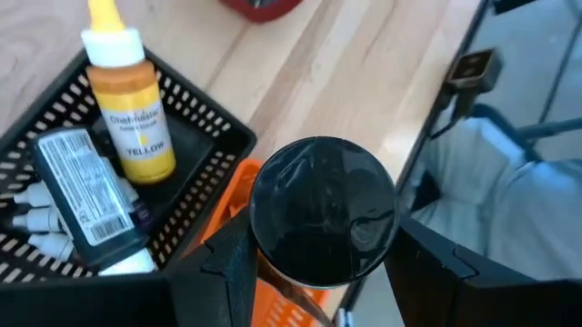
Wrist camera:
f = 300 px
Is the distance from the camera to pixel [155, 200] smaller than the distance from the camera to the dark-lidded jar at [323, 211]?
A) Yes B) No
B
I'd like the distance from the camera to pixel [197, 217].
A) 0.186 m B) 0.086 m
A
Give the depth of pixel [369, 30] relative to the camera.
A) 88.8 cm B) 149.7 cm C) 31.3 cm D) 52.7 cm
C
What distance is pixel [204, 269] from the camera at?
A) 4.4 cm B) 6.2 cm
B
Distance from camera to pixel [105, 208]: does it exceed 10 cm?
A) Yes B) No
A
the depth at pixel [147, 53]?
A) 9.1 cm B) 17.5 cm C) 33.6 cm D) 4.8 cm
B
